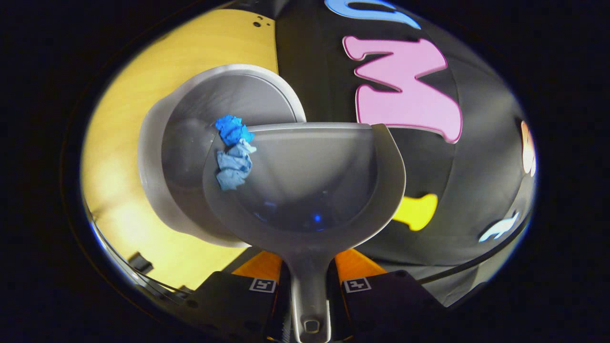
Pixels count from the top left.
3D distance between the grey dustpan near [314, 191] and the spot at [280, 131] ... 8 centimetres
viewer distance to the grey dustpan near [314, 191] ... 16 centimetres
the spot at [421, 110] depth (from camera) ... 26 centimetres
